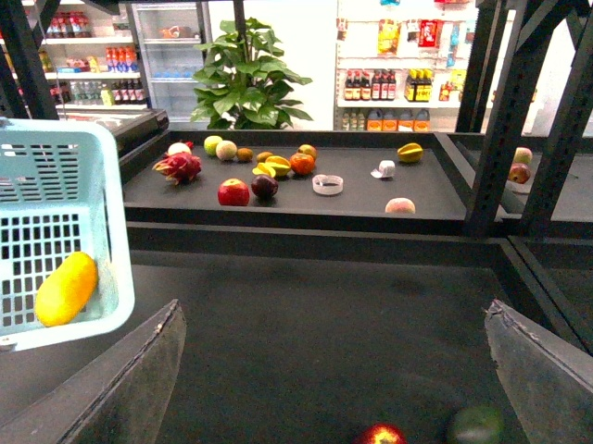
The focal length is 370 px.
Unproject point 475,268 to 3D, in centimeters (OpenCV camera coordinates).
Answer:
(39.7, 9.4, 81.5)

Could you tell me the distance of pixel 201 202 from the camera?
1137mm

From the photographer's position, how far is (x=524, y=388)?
8.3 cm

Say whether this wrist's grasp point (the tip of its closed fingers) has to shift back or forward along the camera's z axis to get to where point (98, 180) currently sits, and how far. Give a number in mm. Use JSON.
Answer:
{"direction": "forward", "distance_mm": 407}

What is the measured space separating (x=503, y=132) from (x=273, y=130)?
1.01 meters

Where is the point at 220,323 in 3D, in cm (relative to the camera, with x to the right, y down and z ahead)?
(-14.7, 18.5, 70.3)

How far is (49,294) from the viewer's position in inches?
18.98

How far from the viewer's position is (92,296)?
0.54 metres

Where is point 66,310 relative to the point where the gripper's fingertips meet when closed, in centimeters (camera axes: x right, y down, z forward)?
(-31.3, 8.9, 38.3)

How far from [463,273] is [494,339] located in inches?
30.64

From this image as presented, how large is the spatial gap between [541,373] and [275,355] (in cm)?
59.5

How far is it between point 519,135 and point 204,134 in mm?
1258

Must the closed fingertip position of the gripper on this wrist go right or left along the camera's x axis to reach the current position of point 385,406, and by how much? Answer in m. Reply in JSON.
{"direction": "right", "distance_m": 0.125}

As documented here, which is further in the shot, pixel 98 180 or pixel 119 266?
pixel 98 180

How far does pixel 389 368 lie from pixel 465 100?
1570 millimetres

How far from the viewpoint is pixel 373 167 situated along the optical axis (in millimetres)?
1341

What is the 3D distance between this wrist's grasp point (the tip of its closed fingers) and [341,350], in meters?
0.58

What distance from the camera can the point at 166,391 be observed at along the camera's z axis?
88mm

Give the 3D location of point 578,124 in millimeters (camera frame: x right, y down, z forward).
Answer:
(545, -198, 707)

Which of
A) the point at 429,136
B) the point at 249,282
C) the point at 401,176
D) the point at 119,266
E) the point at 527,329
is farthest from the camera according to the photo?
the point at 429,136

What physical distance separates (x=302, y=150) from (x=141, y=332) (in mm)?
1330

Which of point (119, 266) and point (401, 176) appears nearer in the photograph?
point (119, 266)

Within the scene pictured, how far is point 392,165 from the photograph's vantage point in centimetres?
126.3

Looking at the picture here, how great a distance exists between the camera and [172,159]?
1269mm

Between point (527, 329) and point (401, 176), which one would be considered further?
point (401, 176)

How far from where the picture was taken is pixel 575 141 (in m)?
0.72

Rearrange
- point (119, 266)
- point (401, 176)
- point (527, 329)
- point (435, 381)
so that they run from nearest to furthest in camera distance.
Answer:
1. point (527, 329)
2. point (119, 266)
3. point (435, 381)
4. point (401, 176)
